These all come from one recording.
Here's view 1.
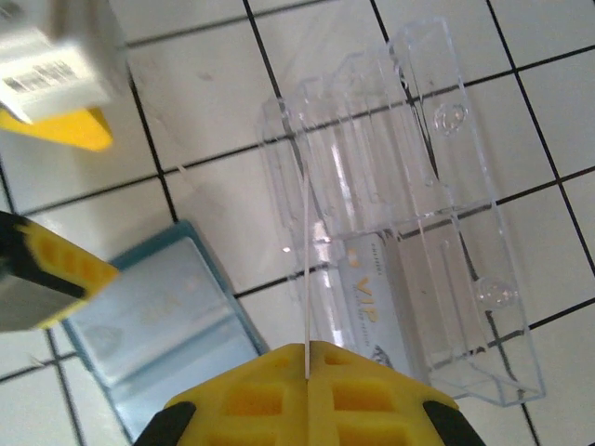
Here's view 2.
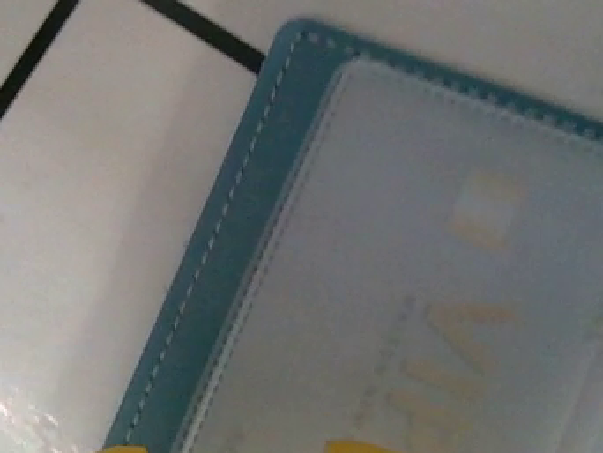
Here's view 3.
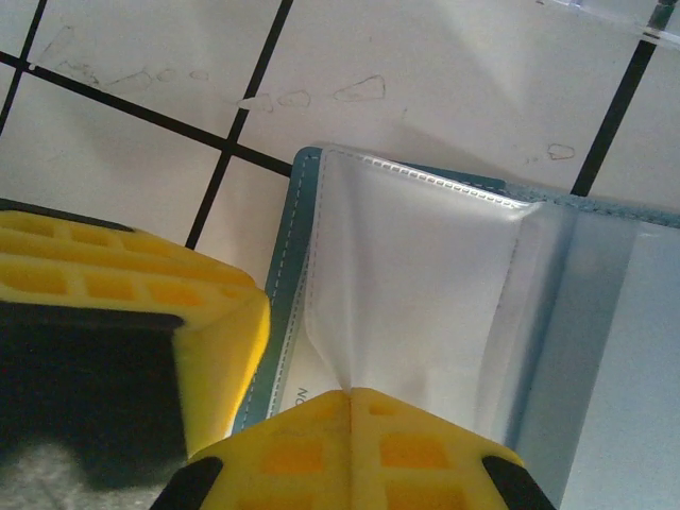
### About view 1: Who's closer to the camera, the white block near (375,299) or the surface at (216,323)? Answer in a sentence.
The white block near (375,299) is in front.

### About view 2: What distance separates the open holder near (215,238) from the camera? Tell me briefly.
Roughly 115 millimeters.

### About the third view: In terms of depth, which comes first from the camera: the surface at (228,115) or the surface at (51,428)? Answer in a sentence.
That would be the surface at (51,428).

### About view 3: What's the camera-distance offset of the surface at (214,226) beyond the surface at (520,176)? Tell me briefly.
Something like 25 millimeters.

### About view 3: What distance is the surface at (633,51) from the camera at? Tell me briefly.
103 millimeters from the camera.

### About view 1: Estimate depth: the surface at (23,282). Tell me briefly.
Close to 130 millimeters.

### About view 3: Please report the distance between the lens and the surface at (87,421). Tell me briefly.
About 65 millimeters.

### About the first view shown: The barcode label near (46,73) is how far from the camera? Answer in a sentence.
Its depth is about 118 millimeters.

